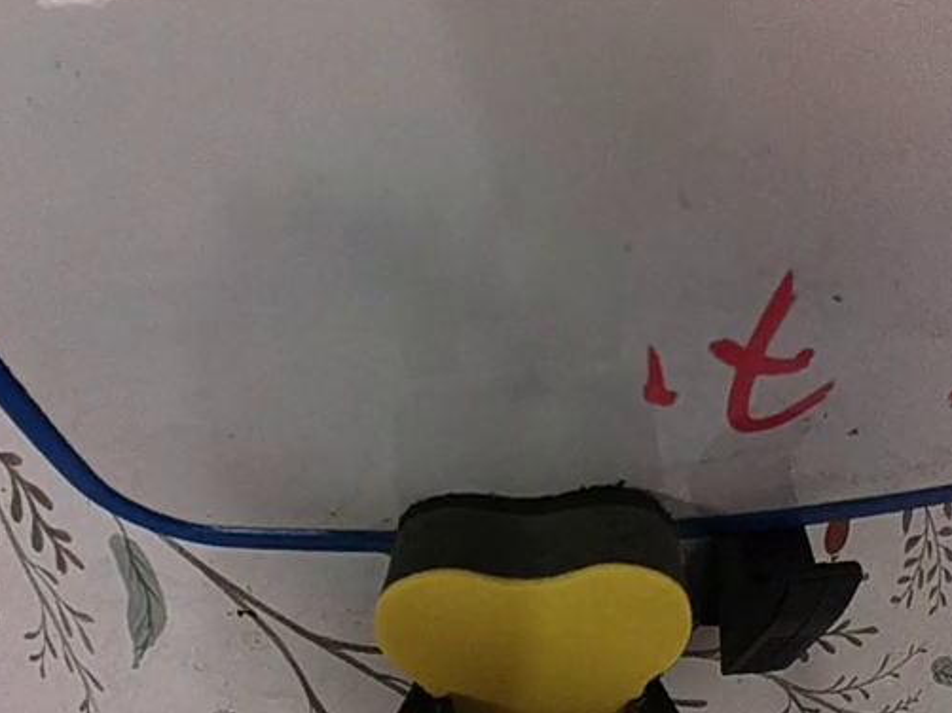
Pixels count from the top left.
Since the yellow sponge eraser at pixel [537, 626] won't move, the blue-framed whiteboard at pixel [391, 181] must go to the right in the image to meet it.
In image terms, the vertical direction the blue-framed whiteboard at pixel [391, 181] must move to reach the yellow sponge eraser at pixel [537, 626] is down.
toward the yellow sponge eraser at pixel [537, 626], the camera-relative depth direction for the blue-framed whiteboard at pixel [391, 181]: farther
